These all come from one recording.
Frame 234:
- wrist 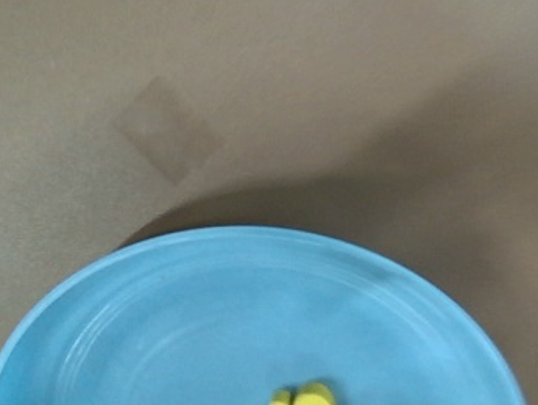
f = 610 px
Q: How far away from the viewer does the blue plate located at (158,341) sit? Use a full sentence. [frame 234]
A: Measured from the camera, the blue plate located at (158,341) is 8.7 in away.
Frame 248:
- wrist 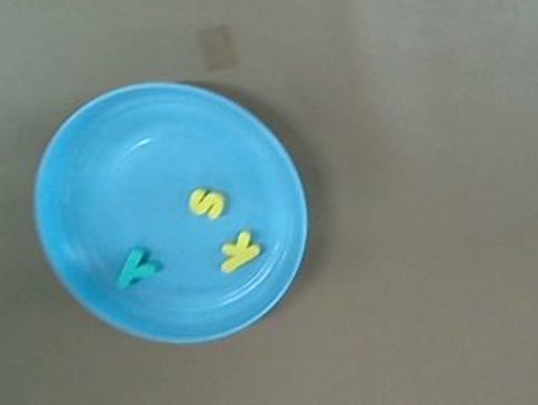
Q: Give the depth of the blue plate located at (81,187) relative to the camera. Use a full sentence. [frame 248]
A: From the lens, the blue plate located at (81,187) is about 18.6 in away.
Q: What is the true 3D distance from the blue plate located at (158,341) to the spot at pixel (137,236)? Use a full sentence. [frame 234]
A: The blue plate located at (158,341) and the spot at pixel (137,236) are 1.5 in apart.
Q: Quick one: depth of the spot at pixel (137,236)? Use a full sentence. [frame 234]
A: Measured from the camera, the spot at pixel (137,236) is 8.6 in away.
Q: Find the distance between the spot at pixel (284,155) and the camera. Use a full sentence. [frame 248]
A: The spot at pixel (284,155) has a depth from the camera of 17.0 in.
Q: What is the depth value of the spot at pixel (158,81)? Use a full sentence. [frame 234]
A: The distance from the camera to the spot at pixel (158,81) comes out to 7.9 in.
